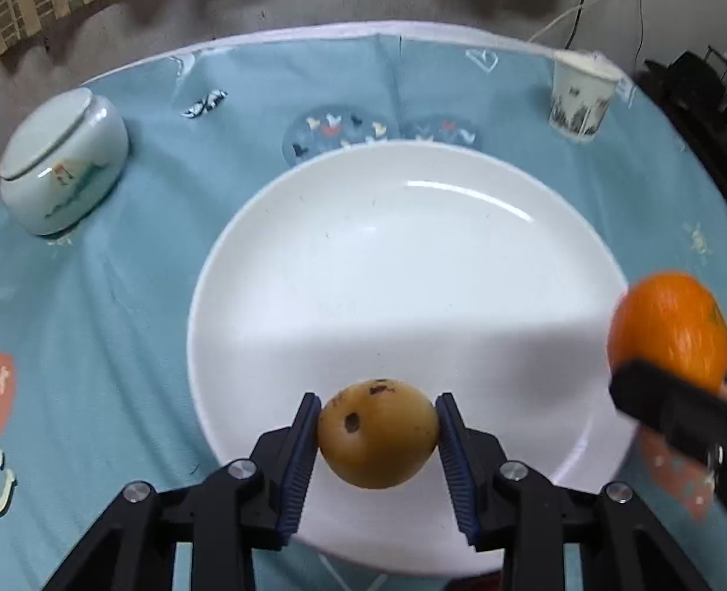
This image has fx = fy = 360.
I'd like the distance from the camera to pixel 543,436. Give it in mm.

170 mm

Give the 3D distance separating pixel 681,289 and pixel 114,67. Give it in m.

1.169 m

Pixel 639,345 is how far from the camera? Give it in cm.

7.9 cm

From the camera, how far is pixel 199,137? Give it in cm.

27.4 cm

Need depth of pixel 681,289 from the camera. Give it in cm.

7.5 cm

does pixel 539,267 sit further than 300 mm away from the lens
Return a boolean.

False

